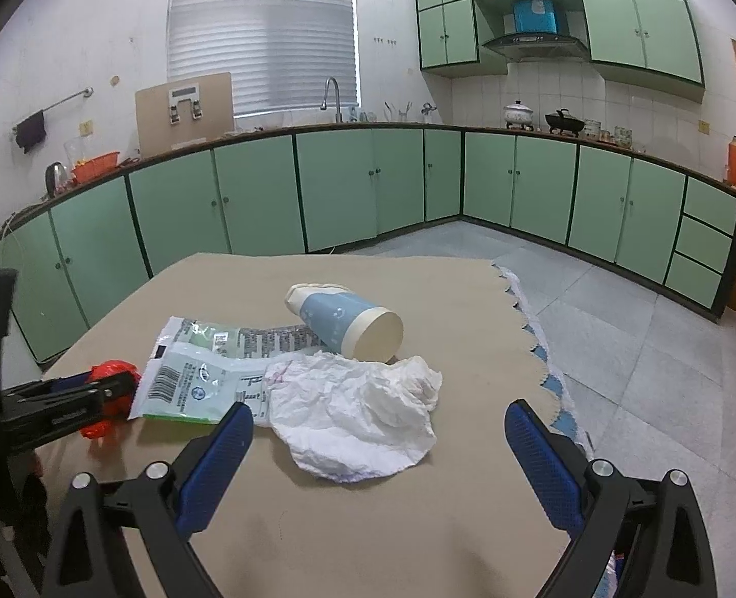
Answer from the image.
Prompt: Which sits closer to the camera, the spot at pixel 602,507 or the spot at pixel 300,371, in this frame?
Response: spot at pixel 602,507

Prompt: Estimate depth: the spot at pixel 607,362. Measure in centimeters. Leave out the unit.
Response: 90.0

Prompt: Which is closer to where the photo was taken from, the spot at pixel 638,214 or the spot at pixel 520,411?
Response: spot at pixel 520,411

Prompt: Distance of the spot at pixel 547,302 from the lens, in centimeters? Leave out the unit.
Response: 128.8

Prompt: What distance separates the spot at pixel 602,507 from the spot at pixel 638,214, in centimeters? Leave out the unit.
Response: 205.5

Prompt: How long would a straight line from the spot at pixel 607,362 to the spot at pixel 321,192 be, in centimeters? Leave out the unit.
Response: 163.9

